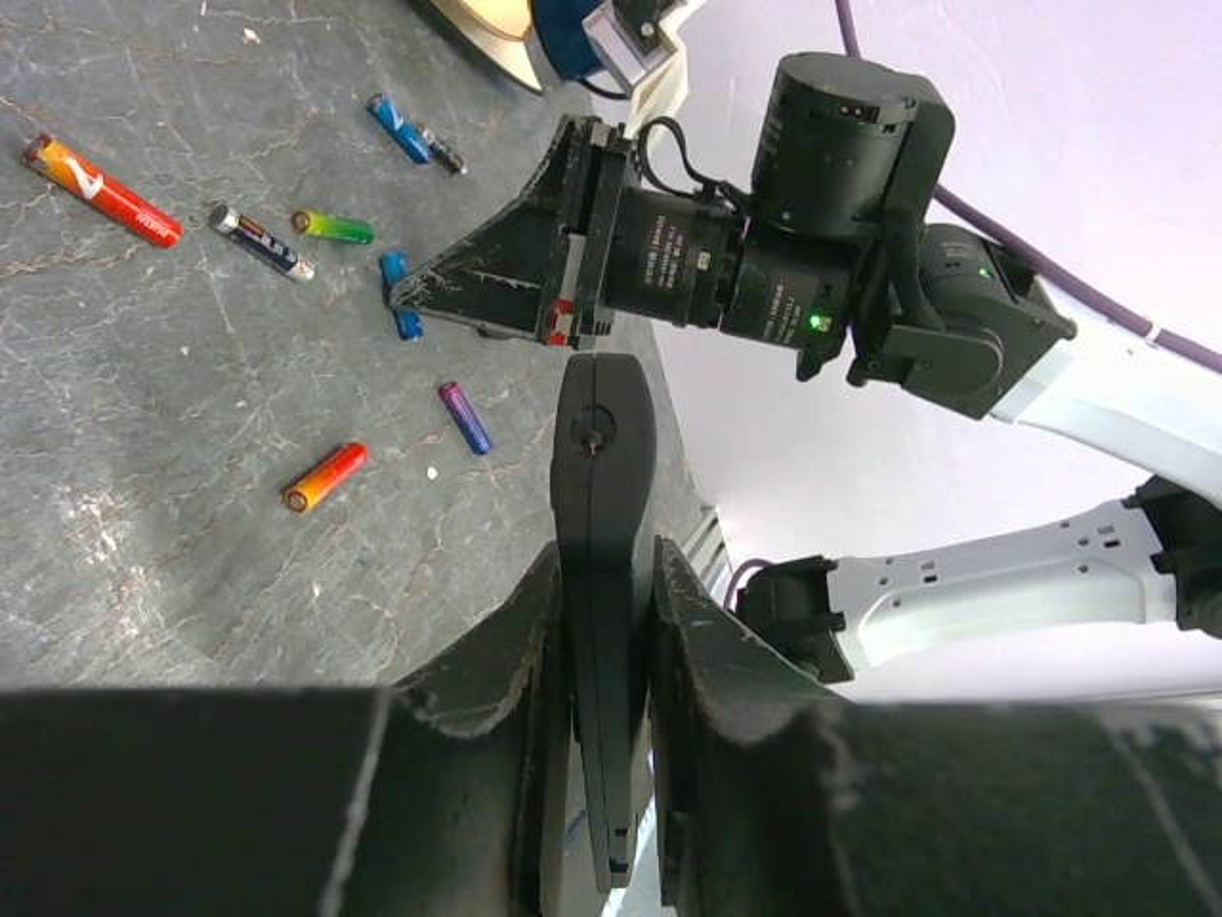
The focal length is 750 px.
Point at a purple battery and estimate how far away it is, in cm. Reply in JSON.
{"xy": [455, 400], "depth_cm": 38.8}
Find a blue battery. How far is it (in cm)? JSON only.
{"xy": [401, 128], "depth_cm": 39.3}
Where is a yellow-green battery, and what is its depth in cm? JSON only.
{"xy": [308, 220], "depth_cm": 31.0}
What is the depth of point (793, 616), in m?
0.508
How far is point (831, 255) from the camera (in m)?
0.322
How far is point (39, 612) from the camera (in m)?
0.192
